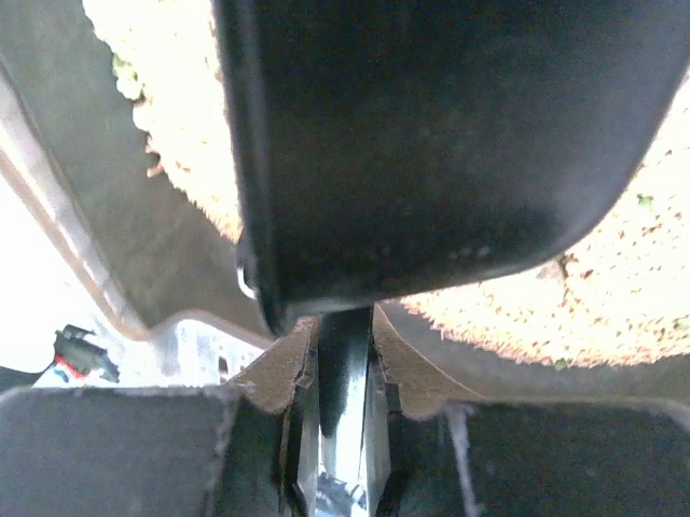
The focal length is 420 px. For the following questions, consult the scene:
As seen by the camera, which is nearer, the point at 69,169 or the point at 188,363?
the point at 69,169

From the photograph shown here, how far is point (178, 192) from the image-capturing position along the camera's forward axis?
7.22 inches

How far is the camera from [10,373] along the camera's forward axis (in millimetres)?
409

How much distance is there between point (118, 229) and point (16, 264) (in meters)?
0.236

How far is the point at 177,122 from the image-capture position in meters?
0.149

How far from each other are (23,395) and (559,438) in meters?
0.045

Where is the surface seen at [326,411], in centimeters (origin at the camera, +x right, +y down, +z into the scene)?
(-0.6, 3.9, 10.6)

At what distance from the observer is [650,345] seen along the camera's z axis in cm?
17.4

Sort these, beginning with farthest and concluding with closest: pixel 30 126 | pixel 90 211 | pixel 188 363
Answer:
pixel 188 363, pixel 90 211, pixel 30 126

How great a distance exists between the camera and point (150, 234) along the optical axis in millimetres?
173

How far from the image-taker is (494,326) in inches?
7.93

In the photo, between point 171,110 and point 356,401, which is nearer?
point 356,401

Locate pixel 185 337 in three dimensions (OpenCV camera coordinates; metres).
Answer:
(-0.067, 0.033, 0.173)

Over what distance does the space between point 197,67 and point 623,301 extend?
0.564ft

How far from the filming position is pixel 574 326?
17.7 cm

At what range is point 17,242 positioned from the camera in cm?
30.3

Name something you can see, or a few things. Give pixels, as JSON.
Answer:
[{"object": "scoop", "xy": [431, 140]}]
